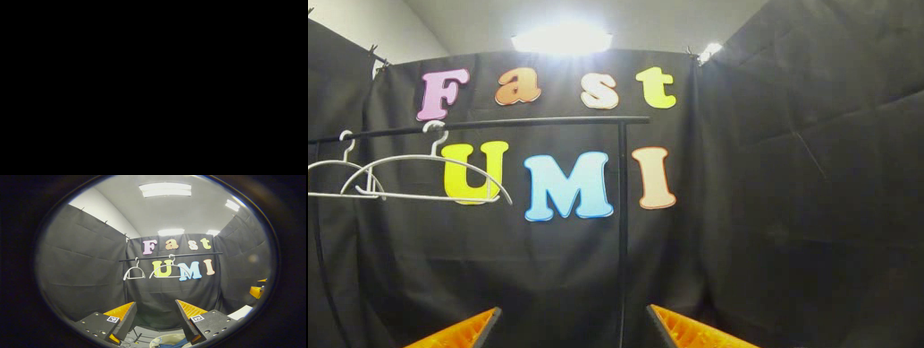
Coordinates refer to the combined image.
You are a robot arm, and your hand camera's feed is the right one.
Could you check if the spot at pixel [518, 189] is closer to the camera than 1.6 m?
Yes.

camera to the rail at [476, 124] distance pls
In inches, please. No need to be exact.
About 21 in.

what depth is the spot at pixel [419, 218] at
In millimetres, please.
About 992 mm.

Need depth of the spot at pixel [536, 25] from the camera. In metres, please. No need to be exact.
About 2.50 m.

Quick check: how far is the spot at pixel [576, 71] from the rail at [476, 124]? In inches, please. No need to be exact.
About 35 in.

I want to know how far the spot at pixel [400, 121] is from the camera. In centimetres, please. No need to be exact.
About 109 cm.

